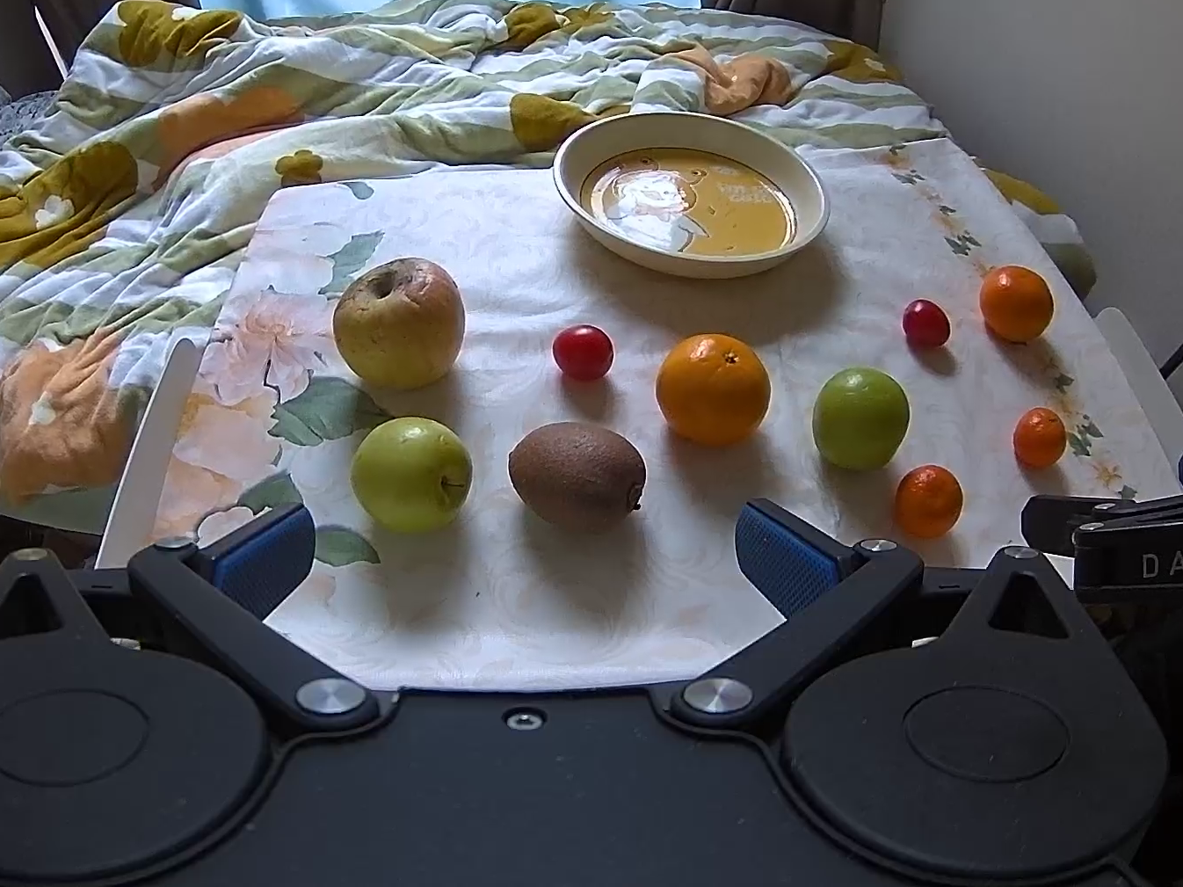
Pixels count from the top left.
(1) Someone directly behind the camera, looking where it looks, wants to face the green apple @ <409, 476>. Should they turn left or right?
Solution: Left.
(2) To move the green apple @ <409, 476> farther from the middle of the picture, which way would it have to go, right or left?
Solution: Left.
